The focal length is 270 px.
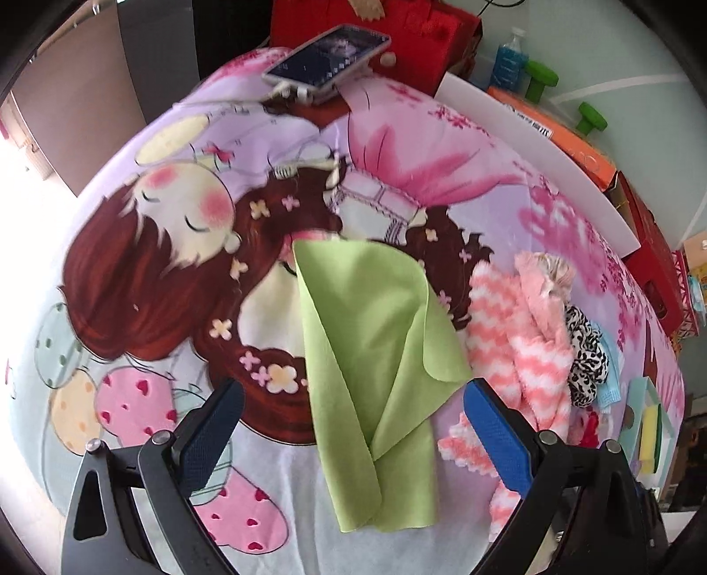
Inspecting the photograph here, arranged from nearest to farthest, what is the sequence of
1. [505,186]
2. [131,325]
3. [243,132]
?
1. [131,325]
2. [243,132]
3. [505,186]

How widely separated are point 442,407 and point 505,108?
0.363 metres

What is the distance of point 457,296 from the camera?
173 millimetres

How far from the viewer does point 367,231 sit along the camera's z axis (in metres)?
0.174

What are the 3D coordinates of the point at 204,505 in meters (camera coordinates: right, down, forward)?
(-0.085, 0.116, 0.106)

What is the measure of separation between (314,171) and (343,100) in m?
0.124

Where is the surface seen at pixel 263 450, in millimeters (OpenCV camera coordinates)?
(-47, 78, 125)

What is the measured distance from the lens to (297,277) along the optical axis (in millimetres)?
157

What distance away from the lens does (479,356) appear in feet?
0.511

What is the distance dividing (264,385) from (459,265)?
15.0 centimetres

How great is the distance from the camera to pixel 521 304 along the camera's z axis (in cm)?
15.5

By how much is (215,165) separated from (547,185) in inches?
14.34

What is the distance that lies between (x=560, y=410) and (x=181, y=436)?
0.659 ft

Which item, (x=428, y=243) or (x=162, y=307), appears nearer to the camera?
(x=162, y=307)

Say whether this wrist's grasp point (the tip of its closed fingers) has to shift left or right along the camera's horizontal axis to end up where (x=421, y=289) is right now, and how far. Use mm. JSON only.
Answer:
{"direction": "right", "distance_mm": 38}

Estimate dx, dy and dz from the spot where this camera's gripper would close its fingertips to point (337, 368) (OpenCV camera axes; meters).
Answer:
(-0.007, -0.003, 0.002)

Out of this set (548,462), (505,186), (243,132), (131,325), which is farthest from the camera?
(505,186)

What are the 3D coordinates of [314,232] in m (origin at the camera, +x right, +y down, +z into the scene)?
(-0.024, -0.045, 0.165)

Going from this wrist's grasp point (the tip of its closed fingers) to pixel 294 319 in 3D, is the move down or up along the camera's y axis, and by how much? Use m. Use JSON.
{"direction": "up", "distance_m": 0.026}

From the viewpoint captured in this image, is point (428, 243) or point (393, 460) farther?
point (428, 243)

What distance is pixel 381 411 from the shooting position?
140 mm

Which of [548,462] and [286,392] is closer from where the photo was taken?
[548,462]

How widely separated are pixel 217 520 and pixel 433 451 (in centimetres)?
13.4

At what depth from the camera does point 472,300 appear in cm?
16.7

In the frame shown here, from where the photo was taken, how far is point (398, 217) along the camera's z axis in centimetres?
18.4

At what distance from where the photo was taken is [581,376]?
5.73 inches

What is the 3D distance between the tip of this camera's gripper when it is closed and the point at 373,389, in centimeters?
2.1
